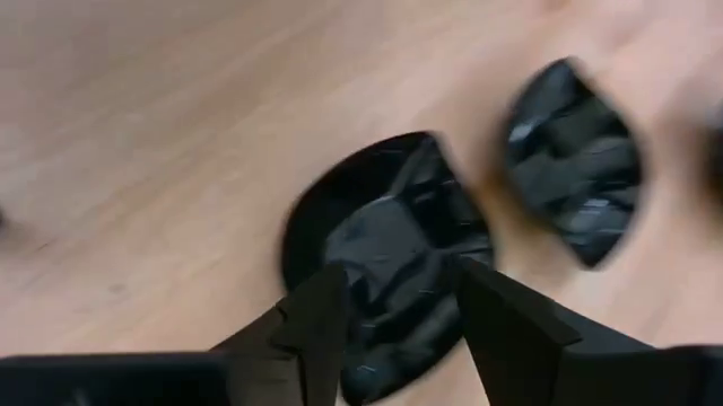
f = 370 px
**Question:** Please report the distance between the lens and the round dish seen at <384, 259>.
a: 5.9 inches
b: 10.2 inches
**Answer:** a: 5.9 inches

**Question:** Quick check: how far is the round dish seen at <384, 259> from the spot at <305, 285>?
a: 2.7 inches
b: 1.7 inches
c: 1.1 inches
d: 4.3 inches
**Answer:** a: 2.7 inches

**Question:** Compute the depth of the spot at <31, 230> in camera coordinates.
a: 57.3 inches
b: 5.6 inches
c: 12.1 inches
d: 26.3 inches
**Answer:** b: 5.6 inches

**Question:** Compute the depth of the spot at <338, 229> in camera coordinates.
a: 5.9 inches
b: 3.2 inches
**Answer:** a: 5.9 inches

